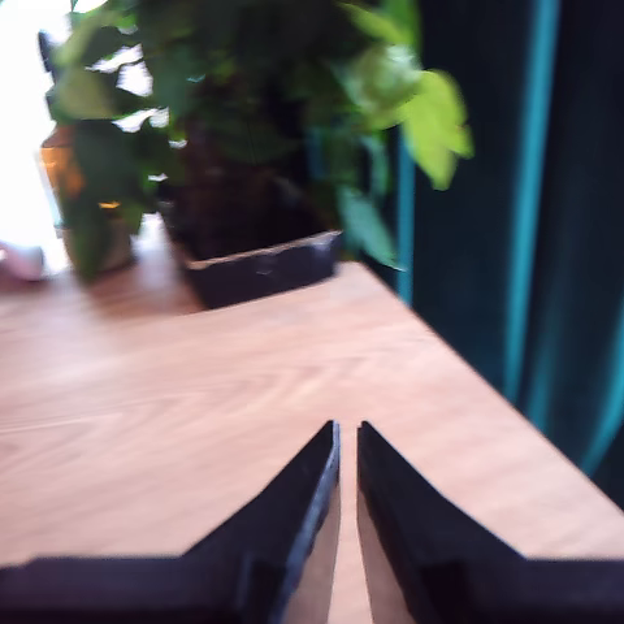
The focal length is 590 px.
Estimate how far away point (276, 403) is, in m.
0.353
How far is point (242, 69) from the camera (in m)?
0.406
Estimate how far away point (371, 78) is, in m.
0.380
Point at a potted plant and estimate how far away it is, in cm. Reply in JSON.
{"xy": [256, 148], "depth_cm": 43.3}
